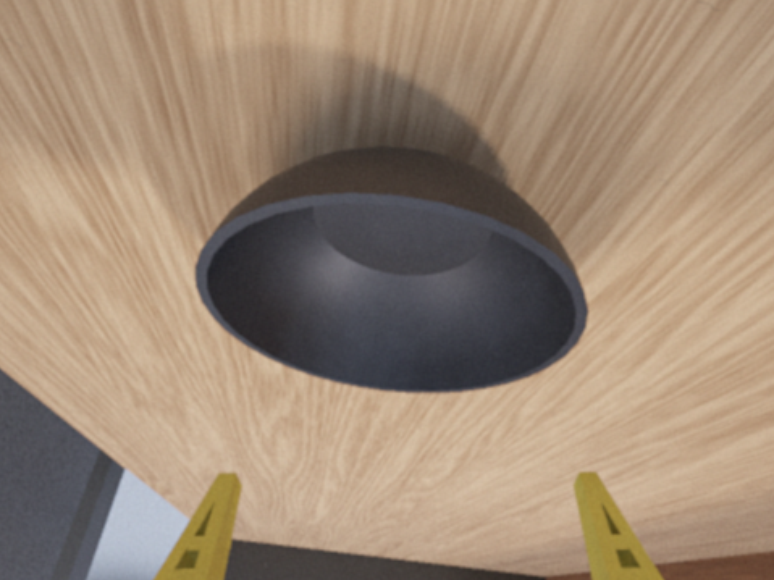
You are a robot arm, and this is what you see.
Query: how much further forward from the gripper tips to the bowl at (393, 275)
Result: 3 in.
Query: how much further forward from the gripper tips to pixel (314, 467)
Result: 7 in.
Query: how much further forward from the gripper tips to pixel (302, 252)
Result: 3 in.
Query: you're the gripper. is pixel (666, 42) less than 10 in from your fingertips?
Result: Yes.
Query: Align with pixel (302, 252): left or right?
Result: Left.
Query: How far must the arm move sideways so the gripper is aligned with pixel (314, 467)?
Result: 3 in left.
